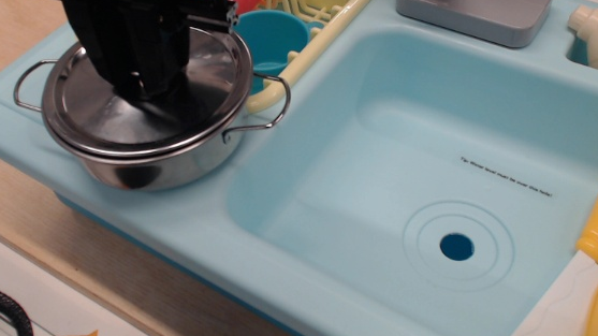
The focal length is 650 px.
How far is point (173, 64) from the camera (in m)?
0.300
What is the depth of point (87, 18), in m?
0.274
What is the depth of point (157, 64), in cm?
27.8
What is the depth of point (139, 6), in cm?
25.9
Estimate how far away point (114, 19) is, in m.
0.294
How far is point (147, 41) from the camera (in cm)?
26.9
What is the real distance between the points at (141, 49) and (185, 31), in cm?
2.5
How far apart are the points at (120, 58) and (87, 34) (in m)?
0.024
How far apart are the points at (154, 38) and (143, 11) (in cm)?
1.3
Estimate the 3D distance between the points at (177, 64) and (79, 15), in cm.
4.9
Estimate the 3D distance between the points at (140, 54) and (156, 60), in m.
0.008
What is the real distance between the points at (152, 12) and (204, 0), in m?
0.021
